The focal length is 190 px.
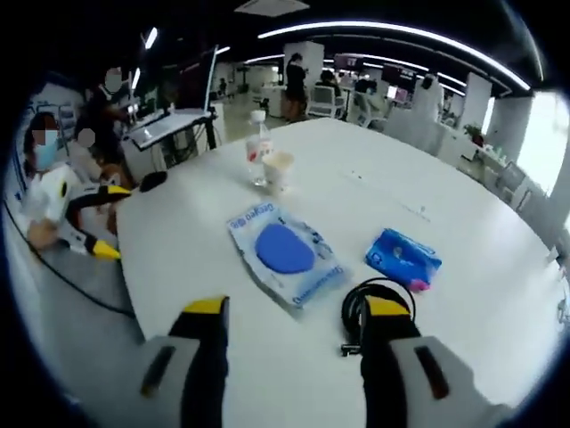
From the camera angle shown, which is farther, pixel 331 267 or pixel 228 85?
pixel 228 85

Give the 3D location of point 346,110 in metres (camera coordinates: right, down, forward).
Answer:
(0.984, -1.959, 2.950)

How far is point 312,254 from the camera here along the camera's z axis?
11.30 inches

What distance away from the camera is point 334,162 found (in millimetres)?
556

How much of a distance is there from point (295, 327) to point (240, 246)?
0.15m

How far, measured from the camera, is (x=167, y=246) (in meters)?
0.30

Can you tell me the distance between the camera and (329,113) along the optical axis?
8.279 feet

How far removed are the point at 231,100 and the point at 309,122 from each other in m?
5.21

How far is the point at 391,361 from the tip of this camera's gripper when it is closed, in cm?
8.7

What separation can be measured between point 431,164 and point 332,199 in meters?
0.60

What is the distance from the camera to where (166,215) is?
36.5 cm

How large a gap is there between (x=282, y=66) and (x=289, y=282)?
19.848 ft

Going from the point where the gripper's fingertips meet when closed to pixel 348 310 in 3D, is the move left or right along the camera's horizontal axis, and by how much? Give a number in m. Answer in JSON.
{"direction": "right", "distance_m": 0.063}

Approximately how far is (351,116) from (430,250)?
3535 mm

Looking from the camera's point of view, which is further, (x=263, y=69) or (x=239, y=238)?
(x=263, y=69)

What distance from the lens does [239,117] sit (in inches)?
163.71

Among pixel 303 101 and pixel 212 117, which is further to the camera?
pixel 303 101

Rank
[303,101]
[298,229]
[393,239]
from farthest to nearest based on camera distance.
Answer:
1. [303,101]
2. [298,229]
3. [393,239]

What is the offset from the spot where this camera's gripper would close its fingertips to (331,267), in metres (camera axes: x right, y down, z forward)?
(0.048, 0.021, 0.143)

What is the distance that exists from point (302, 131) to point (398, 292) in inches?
29.74

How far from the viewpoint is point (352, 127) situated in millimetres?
912

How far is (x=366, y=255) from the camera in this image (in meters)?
0.29

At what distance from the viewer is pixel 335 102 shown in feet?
7.90

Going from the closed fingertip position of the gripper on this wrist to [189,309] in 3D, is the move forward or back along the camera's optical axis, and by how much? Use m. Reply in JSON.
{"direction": "back", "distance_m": 0.050}

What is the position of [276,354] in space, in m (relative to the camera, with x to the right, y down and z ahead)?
(-0.020, 0.171, 0.184)

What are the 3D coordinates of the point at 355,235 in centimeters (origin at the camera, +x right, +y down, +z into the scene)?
(11.8, 3.7, 33.5)

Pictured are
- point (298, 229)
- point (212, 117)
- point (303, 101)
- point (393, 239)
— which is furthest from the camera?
point (303, 101)
